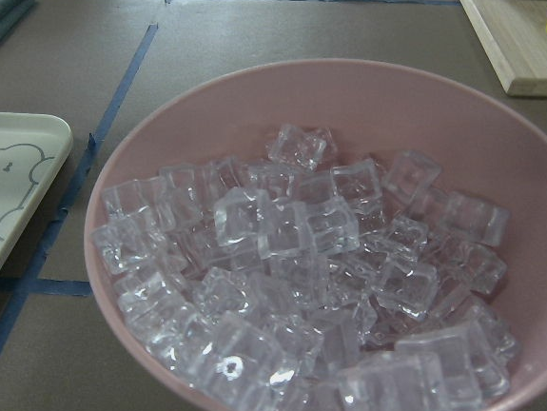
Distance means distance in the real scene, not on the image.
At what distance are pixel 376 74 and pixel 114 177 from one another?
5.81 inches

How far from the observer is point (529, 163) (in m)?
0.207

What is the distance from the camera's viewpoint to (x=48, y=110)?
1.240 feet

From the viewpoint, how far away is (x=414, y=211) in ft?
0.800

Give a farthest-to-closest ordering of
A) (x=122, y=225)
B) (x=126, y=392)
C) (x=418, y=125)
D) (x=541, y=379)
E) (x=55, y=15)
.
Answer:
1. (x=55, y=15)
2. (x=418, y=125)
3. (x=126, y=392)
4. (x=122, y=225)
5. (x=541, y=379)

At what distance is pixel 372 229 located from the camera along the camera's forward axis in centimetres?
24.2

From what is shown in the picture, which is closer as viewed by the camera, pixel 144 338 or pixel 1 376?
pixel 144 338

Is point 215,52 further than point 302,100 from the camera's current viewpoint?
Yes

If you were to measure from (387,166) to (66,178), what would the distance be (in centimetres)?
22.8

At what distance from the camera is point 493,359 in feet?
0.537

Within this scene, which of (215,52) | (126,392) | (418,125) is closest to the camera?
(126,392)

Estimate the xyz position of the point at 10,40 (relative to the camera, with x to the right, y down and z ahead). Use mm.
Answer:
(-273, -172, 458)

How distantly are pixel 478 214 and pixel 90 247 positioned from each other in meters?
0.180

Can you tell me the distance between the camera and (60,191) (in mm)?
315

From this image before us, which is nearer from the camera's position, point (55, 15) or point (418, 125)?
point (418, 125)

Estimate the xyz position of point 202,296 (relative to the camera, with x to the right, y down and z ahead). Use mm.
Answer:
(-31, 40, 193)

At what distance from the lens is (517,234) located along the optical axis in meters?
0.210

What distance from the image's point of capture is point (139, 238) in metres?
0.188

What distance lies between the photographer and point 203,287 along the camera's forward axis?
19.4cm

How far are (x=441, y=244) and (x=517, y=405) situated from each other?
10.7 centimetres

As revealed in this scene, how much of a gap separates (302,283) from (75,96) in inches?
11.69

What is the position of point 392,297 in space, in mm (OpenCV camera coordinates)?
(57, 44, 214)

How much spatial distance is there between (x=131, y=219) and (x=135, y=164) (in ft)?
0.102
